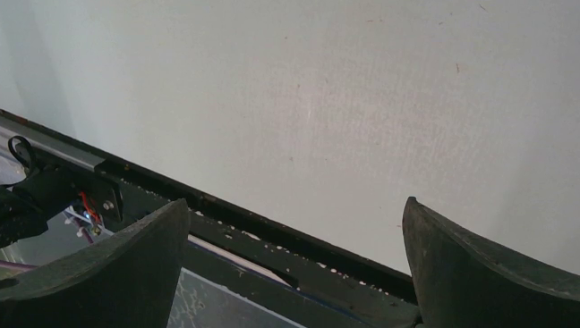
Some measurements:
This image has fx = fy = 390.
Can you tell how far pixel (x=554, y=224) is from the camera?
(A) 29.0 centimetres
(B) 16.1 centimetres
-> A
farther from camera: pixel (x=510, y=167) than pixel (x=97, y=231)?
(A) No
(B) Yes
-> A
how much farther is pixel (x=149, y=49) compared to pixel (x=348, y=104)
(A) 6.7 centimetres
(B) 3.2 centimetres
-> A
Distance of pixel (x=331, y=130) from the lens?
(A) 4.0 centimetres
(B) 8.2 centimetres
(C) 33.8 centimetres
(D) 16.6 centimetres
-> C
